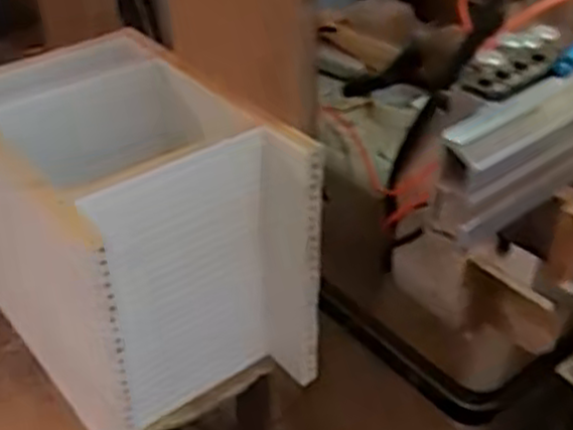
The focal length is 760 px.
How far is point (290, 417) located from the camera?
1.570 meters

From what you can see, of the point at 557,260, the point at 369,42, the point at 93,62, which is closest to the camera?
the point at 557,260

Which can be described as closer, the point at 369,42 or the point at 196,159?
the point at 196,159

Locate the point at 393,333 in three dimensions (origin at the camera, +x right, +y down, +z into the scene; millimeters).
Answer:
(160, 179, 1157)

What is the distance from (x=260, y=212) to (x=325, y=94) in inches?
19.52

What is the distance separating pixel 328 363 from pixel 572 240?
35.12 inches

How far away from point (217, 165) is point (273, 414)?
89.4 centimetres

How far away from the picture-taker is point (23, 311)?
1.177 meters

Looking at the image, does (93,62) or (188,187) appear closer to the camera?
(188,187)

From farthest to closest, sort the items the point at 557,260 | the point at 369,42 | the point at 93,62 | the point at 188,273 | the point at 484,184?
the point at 369,42 → the point at 93,62 → the point at 188,273 → the point at 557,260 → the point at 484,184

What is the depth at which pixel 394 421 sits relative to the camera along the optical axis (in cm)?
152.1

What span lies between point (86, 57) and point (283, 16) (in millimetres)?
284

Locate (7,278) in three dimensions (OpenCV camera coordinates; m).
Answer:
(-0.425, 0.097, 1.137)

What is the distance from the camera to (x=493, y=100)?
53.0cm

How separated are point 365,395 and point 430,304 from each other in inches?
23.07

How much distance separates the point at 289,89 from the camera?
1211 mm

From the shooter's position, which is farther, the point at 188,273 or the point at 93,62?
the point at 93,62

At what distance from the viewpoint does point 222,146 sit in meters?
0.820

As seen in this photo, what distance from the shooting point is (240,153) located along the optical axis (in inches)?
31.91

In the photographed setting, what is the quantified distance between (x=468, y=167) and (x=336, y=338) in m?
1.002

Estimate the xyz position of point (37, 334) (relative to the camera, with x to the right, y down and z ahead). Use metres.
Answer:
(-0.398, 0.192, 1.200)

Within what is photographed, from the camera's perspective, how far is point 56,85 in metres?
1.000

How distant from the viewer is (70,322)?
114.6cm
